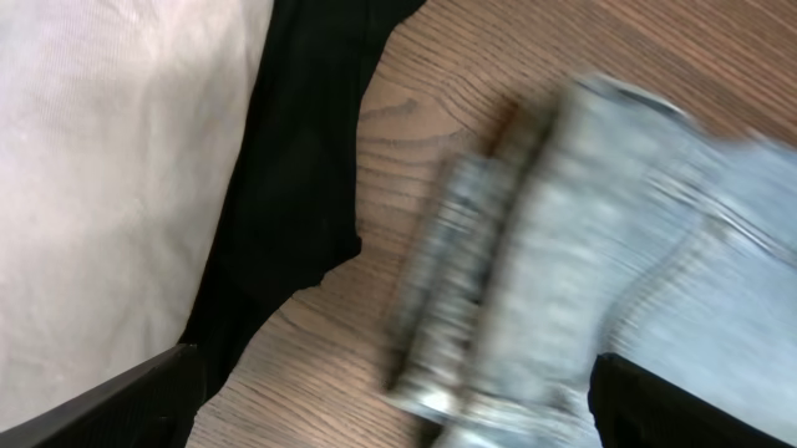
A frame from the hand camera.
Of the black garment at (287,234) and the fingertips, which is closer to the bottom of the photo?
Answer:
the fingertips
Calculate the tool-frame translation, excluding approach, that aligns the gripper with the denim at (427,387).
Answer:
right: 0.016 meters, down: 0.110 meters
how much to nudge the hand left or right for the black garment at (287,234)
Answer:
left: 0.053 meters
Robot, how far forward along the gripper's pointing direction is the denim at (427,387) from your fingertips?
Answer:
0.093 meters
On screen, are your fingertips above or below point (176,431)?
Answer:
above
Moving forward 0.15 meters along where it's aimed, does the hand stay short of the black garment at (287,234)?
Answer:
no
